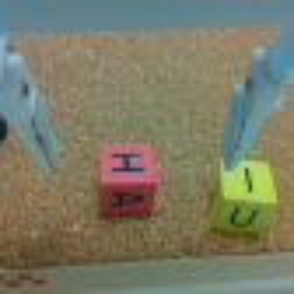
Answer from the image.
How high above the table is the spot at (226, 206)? roughly 29mm
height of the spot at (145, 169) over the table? roughly 36mm
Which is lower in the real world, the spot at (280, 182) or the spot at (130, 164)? the spot at (280, 182)
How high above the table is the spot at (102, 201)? roughly 15mm
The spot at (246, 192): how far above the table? roughly 36mm
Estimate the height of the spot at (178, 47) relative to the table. roughly 0mm
